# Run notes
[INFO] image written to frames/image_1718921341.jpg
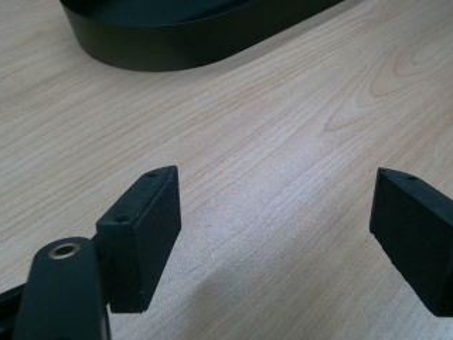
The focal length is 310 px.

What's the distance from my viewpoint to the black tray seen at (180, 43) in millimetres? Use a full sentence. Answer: In this image, the depth of the black tray seen at (180, 43) is roughly 194 mm.
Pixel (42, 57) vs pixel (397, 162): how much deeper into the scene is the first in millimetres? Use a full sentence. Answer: The extra depth of pixel (42, 57) over pixel (397, 162) is 75 mm.
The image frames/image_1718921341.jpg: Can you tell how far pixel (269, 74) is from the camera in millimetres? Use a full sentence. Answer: The range from the camera to pixel (269, 74) is 201 mm.
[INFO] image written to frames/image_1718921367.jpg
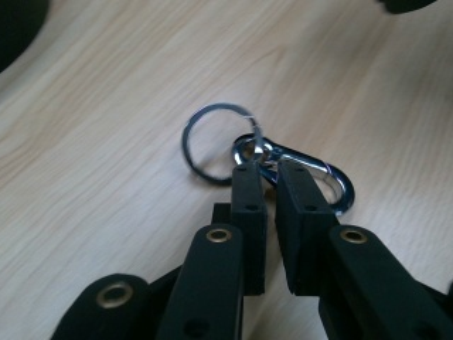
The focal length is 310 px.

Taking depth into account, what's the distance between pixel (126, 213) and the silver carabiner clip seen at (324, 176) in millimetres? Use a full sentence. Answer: A string stretched from pixel (126, 213) to the silver carabiner clip seen at (324, 176) would measure 72 mm.
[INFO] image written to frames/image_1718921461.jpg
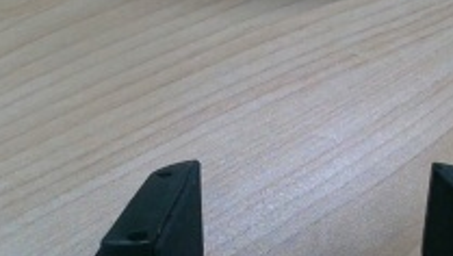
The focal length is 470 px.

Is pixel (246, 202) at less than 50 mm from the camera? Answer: No
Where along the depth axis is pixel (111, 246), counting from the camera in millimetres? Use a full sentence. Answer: The picture puts pixel (111, 246) at a depth of 68 mm.
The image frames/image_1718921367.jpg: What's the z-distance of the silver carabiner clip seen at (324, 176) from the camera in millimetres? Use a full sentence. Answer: Seen from the camera, the silver carabiner clip seen at (324, 176) lies at a depth of 110 mm.
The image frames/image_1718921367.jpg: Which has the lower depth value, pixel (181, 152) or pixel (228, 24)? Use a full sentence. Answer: Pixel (181, 152) and pixel (228, 24) differ in depth, and the closer of them is pixel (181, 152).
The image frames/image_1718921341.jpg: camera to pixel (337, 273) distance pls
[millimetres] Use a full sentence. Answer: Measured from the camera, pixel (337, 273) is 118 mm away.
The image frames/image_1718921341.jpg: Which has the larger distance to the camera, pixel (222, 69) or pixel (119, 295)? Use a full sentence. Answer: Between pixel (222, 69) and pixel (119, 295), the greater distance from the camera belongs to pixel (222, 69).
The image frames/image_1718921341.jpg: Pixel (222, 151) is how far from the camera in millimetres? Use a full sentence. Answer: Seen from the camera, pixel (222, 151) lies at a depth of 161 mm.
